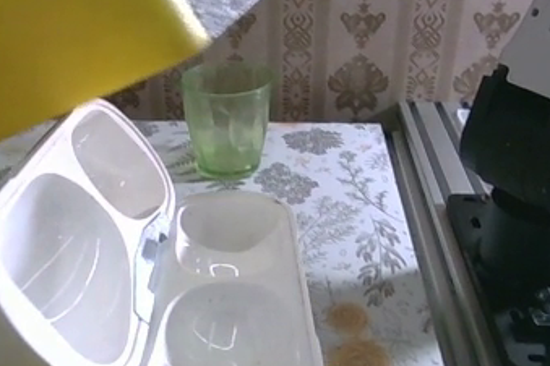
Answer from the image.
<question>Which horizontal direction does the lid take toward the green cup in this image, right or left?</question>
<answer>right</answer>
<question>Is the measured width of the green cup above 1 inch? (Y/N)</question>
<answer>Y</answer>
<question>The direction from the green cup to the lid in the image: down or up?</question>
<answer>down</answer>
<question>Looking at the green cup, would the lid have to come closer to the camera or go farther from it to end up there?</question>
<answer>farther</answer>
